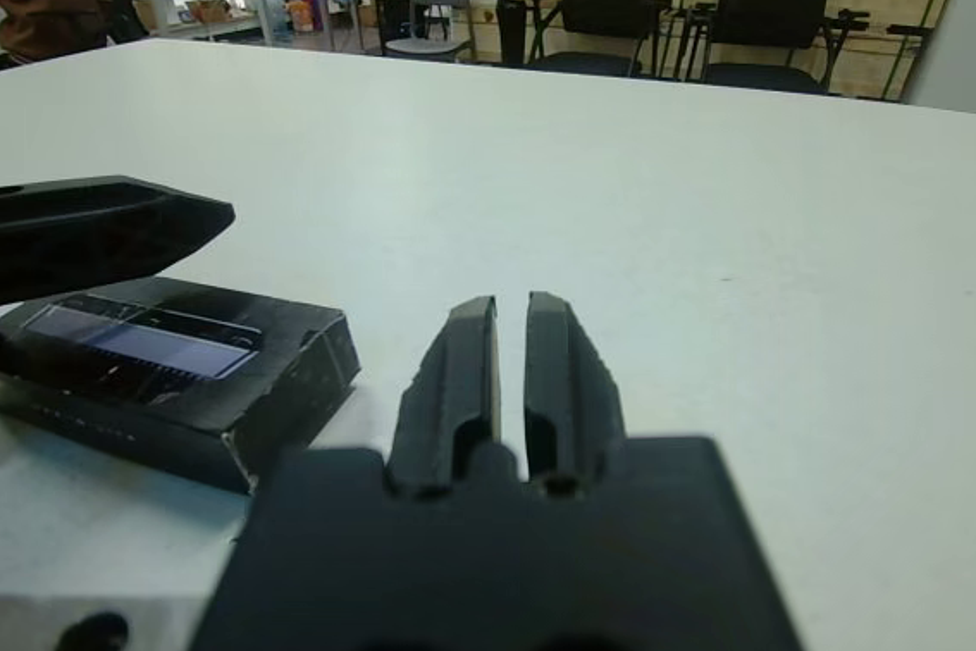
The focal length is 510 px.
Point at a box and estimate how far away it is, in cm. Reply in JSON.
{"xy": [202, 421], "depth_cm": 13.0}
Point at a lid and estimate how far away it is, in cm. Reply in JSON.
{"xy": [167, 336], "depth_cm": 15.5}
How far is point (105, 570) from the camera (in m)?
0.121
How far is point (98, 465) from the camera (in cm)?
14.6
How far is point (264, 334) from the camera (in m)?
0.155
